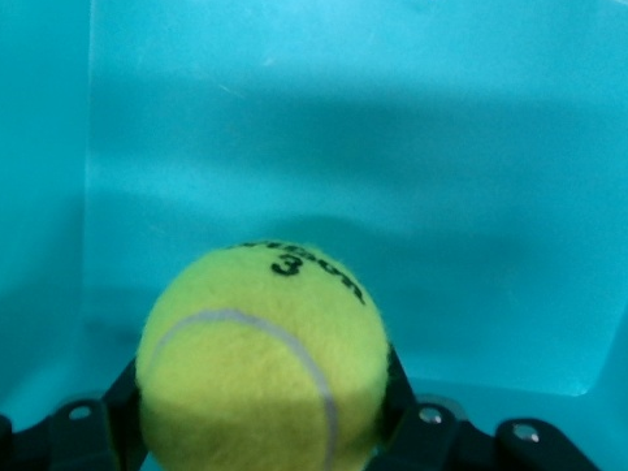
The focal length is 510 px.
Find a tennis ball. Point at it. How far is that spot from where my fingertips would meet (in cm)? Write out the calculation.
Where the fingertips would meet: pixel (273, 364), depth ≈ 16.4 cm
Tennis ball: pixel (260, 362), depth ≈ 10.7 cm
Forward = object depth - fingertip depth = 10.7 - 16.4 = -5.7 cm
Right of the fingertips ≈ 0.1 cm
Down from the fingertips ≈ -2.1 cm
Total distance = √(forward² + right² + down²) = √((-5.7)² + 0.1² + (-2.1)²) = 6.1 cm
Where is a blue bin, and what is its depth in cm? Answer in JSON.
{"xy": [440, 76], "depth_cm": 17.5}
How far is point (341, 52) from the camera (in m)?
0.172
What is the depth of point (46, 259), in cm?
16.6
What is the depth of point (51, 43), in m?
0.149
